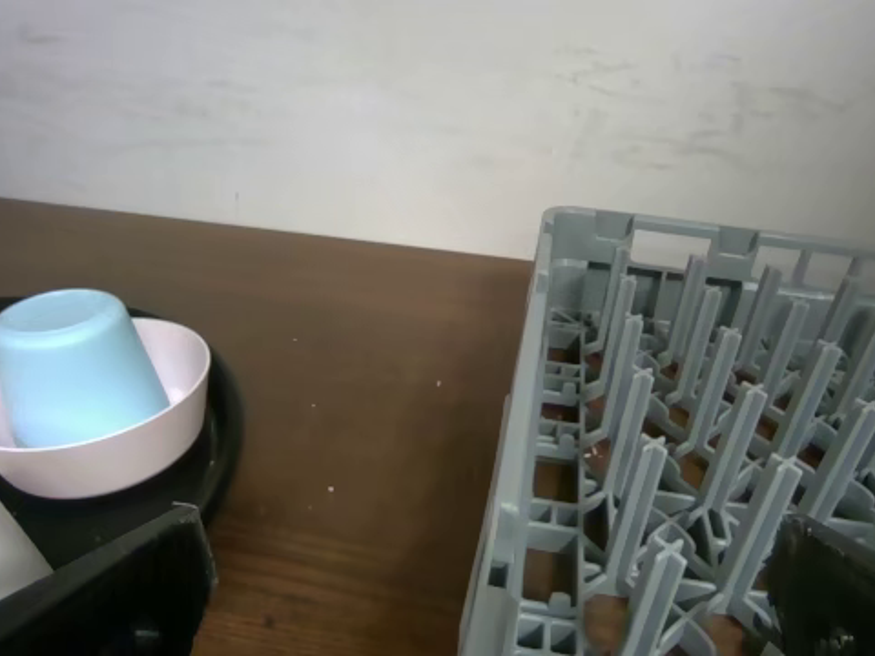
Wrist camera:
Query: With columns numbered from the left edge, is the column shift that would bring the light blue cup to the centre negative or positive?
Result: positive
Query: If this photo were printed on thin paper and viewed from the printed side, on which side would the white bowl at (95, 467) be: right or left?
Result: left
